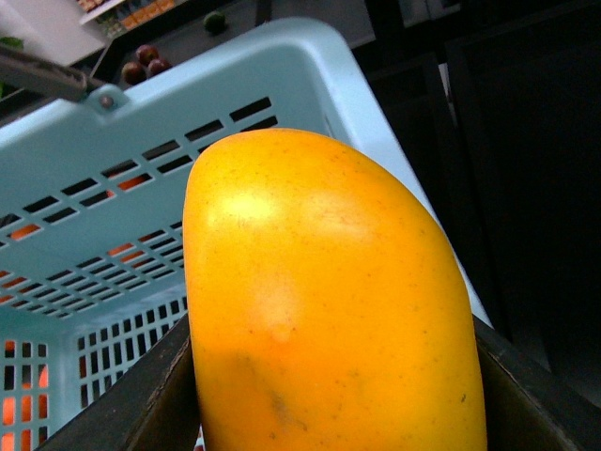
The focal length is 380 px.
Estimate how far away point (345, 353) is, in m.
0.061
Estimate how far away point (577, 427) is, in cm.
6.3
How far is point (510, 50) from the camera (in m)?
0.619
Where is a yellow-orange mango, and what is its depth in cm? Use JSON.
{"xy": [319, 301], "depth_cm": 6.3}
